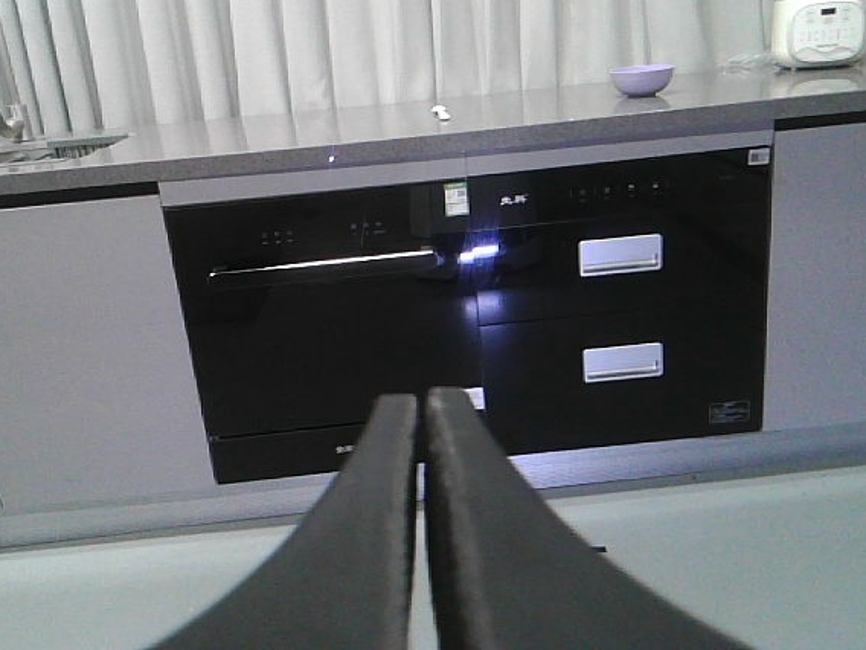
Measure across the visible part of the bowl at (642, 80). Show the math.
Actual size ≈ 11.6 cm
Edges: (612, 80), (670, 80)
Size in the image = 670 - 612 = 58 px
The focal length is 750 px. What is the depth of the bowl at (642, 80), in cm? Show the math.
Distance = focal length · actual size / size in the image = 750 · 11.6 / 58 = 150.0 cm
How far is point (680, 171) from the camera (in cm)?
143.8
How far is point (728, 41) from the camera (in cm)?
199.7
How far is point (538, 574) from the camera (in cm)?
7.0
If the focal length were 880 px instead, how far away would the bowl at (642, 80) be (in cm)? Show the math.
Distance = focal length · actual size / size in the image = 880 · 11.6 / 58 = 176.0 cm
